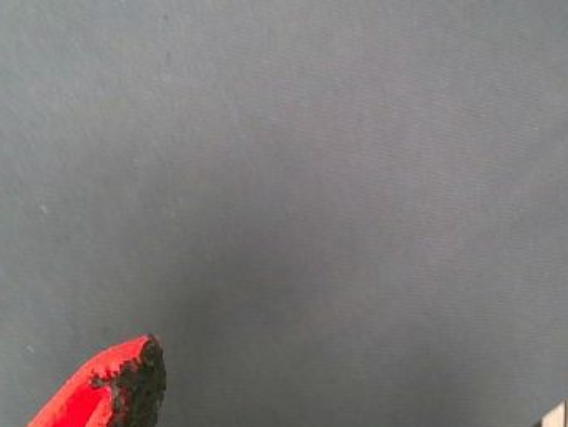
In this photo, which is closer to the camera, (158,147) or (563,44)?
(158,147)

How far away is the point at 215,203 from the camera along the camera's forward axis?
161 millimetres

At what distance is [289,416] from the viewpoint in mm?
169

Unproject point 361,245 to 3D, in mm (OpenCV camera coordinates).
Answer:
(21, 8, 172)

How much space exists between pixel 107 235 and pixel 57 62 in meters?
0.040

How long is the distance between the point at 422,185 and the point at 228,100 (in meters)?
0.058

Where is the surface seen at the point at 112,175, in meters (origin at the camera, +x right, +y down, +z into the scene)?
(-0.040, -0.009, 0.155)

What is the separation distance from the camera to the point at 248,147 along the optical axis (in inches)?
6.42

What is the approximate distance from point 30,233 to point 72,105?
30 mm

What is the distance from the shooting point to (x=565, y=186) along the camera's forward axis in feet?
0.623

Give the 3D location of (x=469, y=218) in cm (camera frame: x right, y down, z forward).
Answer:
(5.3, 0.1, 18.1)

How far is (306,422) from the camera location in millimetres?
170

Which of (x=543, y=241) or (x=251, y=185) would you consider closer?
(x=251, y=185)

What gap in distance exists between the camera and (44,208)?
0.495 ft

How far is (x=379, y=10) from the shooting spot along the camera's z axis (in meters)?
0.171

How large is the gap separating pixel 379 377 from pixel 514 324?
4.5 centimetres

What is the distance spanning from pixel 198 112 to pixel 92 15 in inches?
1.25

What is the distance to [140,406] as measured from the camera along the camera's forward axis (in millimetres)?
89

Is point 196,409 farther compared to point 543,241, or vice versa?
point 543,241

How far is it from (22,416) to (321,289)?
0.248 feet

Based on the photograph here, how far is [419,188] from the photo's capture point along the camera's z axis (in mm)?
176
